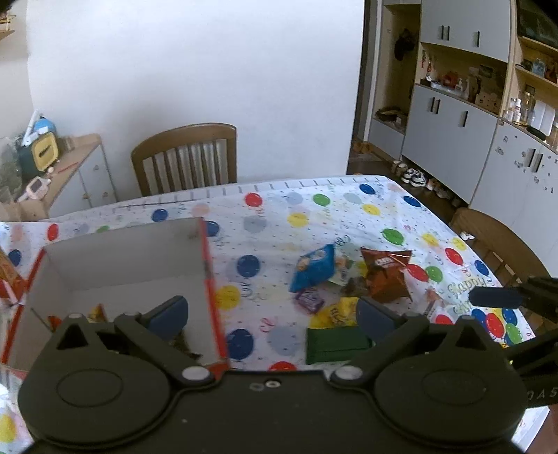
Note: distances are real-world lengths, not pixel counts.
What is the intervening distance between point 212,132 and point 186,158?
0.527 ft

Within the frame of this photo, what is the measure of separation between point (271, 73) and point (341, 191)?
0.752m

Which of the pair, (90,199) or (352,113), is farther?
(352,113)

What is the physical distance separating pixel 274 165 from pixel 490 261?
1069 millimetres

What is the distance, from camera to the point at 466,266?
1.375 ft

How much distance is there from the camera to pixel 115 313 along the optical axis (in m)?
0.329

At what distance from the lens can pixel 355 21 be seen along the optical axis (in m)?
0.881

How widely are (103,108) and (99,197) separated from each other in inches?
16.00

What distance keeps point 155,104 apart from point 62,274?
0.906 m

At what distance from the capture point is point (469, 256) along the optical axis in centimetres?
44.1

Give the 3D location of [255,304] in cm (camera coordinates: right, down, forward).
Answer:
(-2.6, 9.4, 36.2)

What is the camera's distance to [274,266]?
0.420 m

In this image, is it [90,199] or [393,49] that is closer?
[90,199]

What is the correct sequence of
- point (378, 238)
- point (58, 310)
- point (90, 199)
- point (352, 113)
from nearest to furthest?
point (58, 310), point (378, 238), point (90, 199), point (352, 113)

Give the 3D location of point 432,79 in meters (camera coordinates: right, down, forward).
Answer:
(1.559, -1.558, 1.851)

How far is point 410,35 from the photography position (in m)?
1.943

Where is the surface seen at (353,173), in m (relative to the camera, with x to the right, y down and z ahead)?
(0.776, -0.628, 2.403)

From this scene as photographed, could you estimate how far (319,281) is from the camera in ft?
1.207

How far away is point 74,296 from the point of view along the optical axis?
1.111 feet

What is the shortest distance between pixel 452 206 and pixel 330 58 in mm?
1789

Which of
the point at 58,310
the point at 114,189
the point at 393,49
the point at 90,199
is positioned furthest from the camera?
the point at 393,49

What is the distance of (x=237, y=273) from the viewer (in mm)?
407

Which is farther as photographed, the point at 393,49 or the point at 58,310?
the point at 393,49
